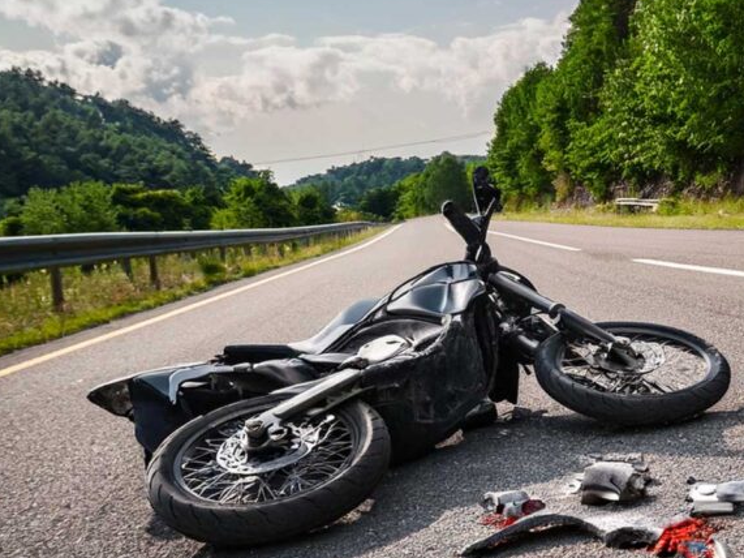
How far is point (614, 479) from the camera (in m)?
2.35
